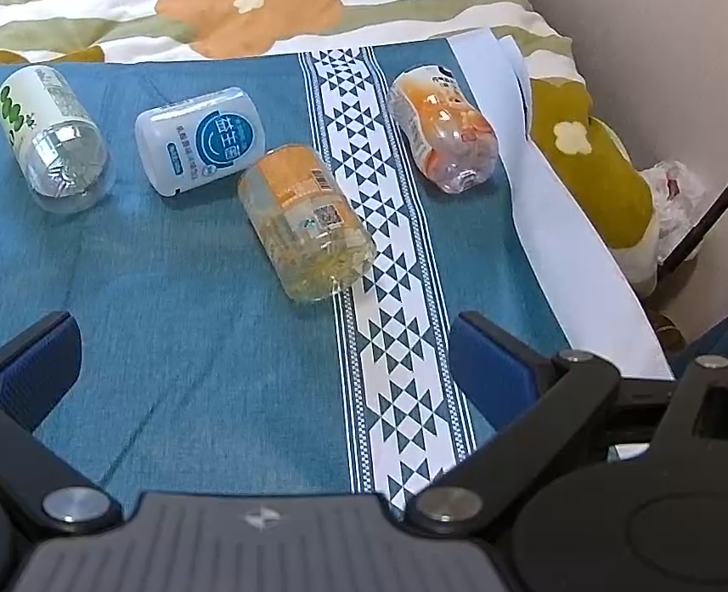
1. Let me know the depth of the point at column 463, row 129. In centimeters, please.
Roughly 41.3 centimetres.
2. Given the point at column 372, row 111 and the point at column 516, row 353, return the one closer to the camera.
The point at column 516, row 353.
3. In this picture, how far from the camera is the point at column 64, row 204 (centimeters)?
Roughly 39.5 centimetres.
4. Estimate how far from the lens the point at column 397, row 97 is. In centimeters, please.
Roughly 45.4 centimetres.
